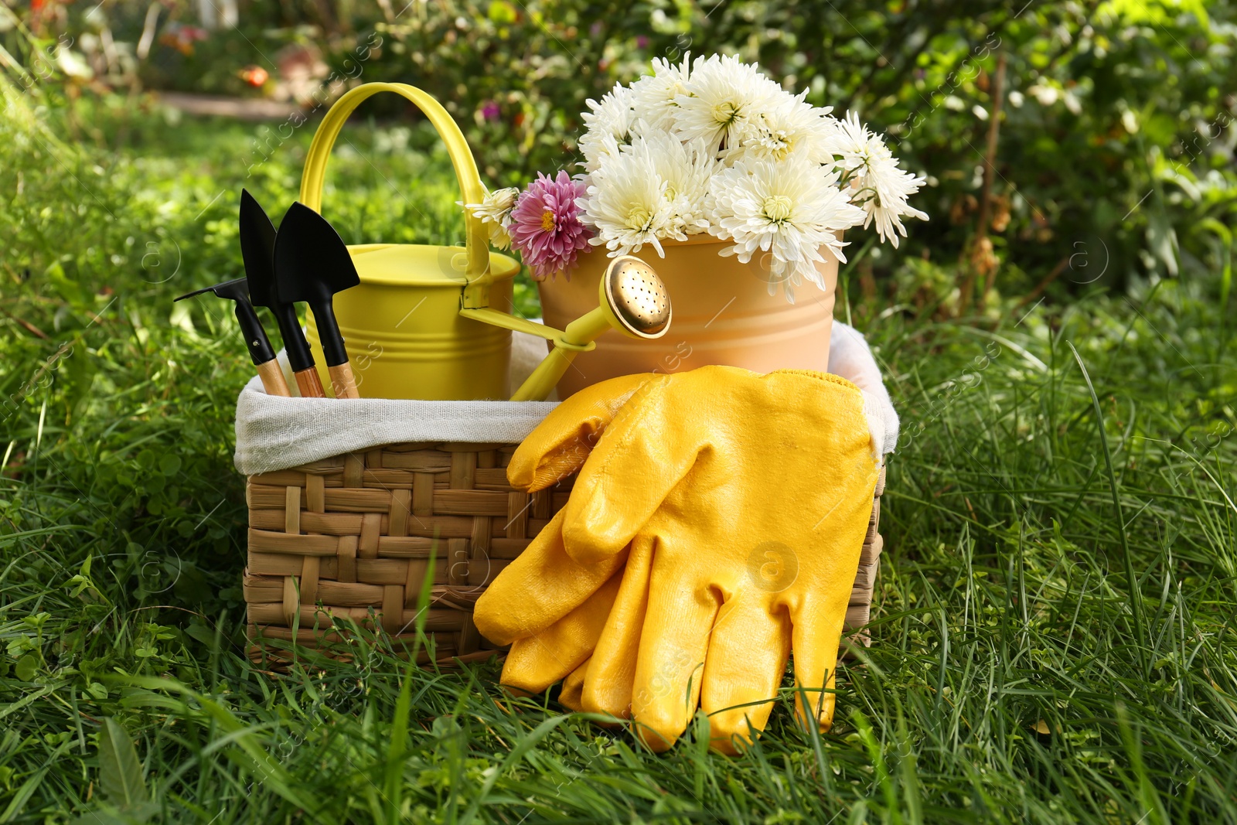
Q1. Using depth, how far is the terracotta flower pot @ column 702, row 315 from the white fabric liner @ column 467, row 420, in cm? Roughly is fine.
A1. 15 centimetres.

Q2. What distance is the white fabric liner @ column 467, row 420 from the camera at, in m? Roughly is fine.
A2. 0.82 metres.

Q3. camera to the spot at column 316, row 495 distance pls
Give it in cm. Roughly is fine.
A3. 83 centimetres.

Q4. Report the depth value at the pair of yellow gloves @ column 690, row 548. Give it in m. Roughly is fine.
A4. 0.80 metres.

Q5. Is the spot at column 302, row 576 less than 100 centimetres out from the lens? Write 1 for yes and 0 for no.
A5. 1

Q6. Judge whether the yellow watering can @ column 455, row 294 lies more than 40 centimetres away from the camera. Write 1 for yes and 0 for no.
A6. 1

